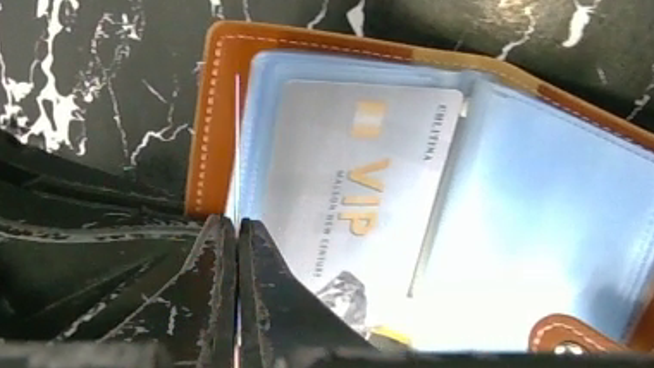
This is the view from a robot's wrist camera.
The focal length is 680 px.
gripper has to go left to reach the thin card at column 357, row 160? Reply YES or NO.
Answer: NO
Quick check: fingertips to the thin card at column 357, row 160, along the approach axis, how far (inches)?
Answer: 1.5
